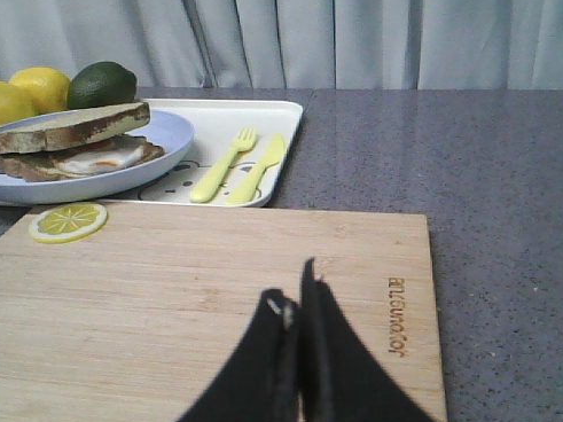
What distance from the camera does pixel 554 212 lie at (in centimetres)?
46.9

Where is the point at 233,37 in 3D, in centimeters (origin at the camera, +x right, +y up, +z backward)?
(-6.6, 23.7, -75.8)

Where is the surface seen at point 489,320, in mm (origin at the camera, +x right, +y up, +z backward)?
(131, -69, -363)

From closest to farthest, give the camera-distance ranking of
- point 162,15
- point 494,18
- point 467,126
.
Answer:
point 467,126 < point 494,18 < point 162,15

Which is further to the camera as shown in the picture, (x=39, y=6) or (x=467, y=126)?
(x=39, y=6)

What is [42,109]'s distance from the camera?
26.94 inches

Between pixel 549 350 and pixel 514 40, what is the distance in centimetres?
49.2

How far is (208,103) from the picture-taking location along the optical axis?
27.95 inches

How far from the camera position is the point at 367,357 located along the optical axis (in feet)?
0.284

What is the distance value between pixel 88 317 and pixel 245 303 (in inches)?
3.87

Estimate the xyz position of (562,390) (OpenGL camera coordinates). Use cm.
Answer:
(15.2, -9.7, -31.4)

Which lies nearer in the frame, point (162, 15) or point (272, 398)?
point (272, 398)

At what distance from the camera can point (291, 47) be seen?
0.750m

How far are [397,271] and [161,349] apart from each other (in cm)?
16.0

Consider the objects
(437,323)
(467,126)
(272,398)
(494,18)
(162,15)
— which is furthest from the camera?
(162,15)

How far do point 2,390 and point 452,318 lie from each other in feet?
0.870

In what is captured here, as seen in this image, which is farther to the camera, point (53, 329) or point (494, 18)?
point (494, 18)

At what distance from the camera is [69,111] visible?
1.824ft

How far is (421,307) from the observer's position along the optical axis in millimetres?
350

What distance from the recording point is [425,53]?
723 millimetres

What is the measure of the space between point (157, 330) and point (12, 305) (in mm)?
105

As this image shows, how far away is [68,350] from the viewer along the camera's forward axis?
0.337 m

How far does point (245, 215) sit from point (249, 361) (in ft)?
1.222
